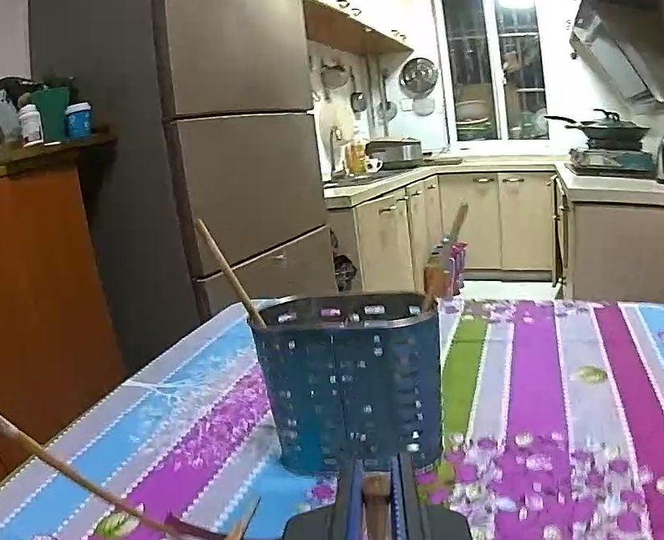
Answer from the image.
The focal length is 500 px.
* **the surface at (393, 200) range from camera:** 92.2 in
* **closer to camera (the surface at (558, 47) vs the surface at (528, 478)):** the surface at (528, 478)
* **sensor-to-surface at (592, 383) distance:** 18.7 in
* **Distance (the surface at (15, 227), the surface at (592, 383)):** 41.1 in
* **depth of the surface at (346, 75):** 125.0 in
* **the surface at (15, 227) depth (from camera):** 34.6 in
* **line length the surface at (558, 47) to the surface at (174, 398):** 139.3 in
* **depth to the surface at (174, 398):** 23.3 in
